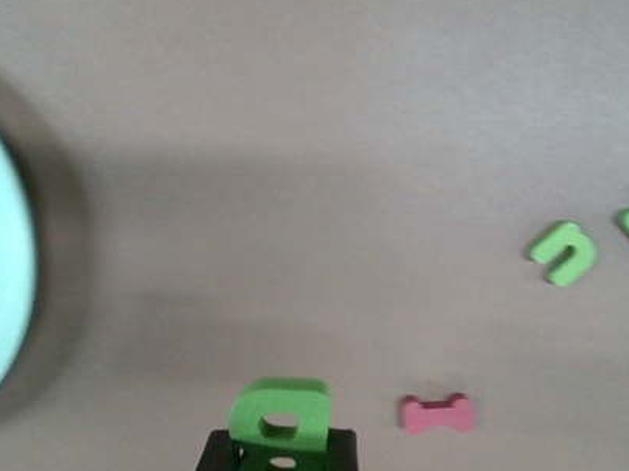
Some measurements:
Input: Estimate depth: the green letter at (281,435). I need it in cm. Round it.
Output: approx. 15 cm
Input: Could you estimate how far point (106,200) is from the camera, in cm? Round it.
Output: approx. 28 cm
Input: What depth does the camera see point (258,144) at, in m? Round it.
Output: approx. 0.27 m
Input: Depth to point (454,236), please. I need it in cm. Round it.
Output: approx. 28 cm
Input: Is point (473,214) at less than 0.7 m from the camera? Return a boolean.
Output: true
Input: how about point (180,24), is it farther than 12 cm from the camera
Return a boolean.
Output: true
